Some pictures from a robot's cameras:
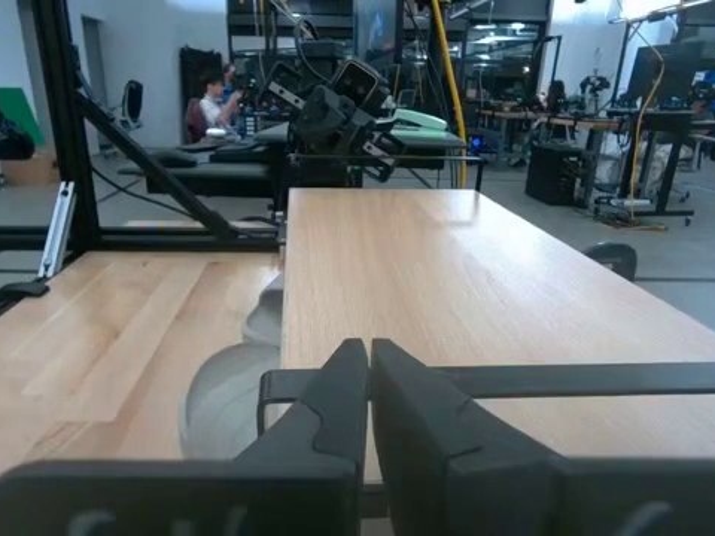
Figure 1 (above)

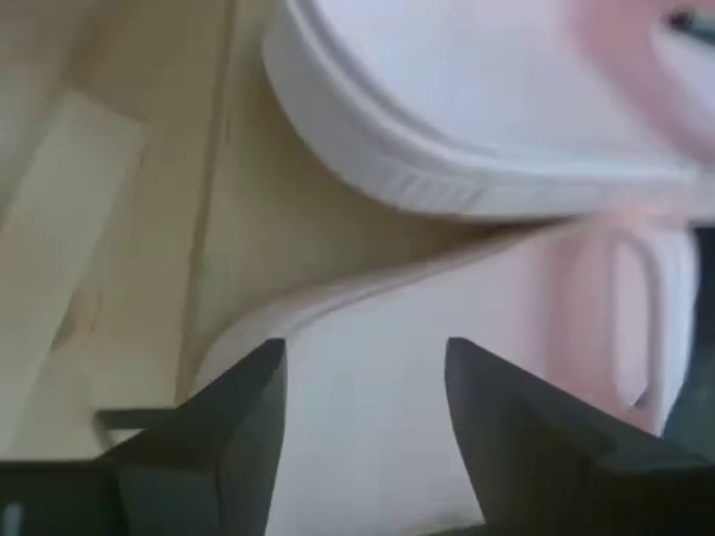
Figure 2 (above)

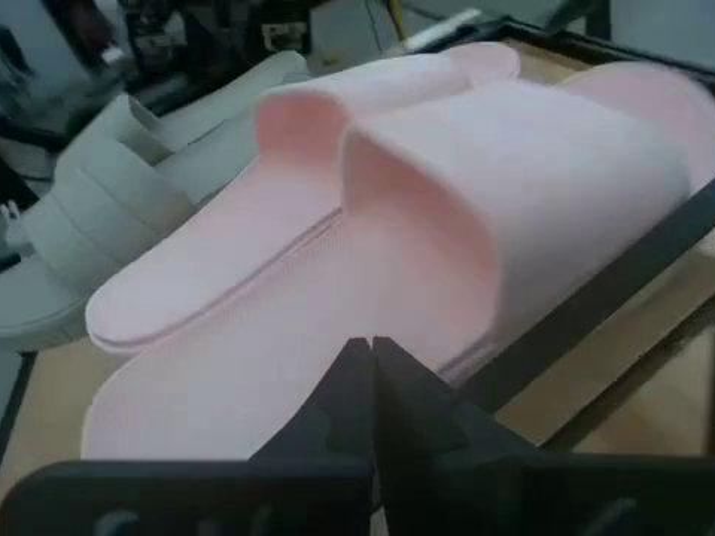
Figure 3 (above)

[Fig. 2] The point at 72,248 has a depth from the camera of 0.24 m.
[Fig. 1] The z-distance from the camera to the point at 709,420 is 0.16 m.
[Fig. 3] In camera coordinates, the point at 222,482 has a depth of 0.03 m.
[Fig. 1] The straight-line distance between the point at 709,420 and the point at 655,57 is 4.86 m.
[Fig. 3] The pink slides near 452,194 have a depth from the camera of 0.13 m.
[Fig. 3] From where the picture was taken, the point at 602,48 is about 0.56 m away.
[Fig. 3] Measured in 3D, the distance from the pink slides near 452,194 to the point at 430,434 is 0.08 m.
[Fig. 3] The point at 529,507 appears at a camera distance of 0.04 m.
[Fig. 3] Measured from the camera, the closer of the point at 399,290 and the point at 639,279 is the point at 639,279.
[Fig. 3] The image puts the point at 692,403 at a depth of 0.27 m.
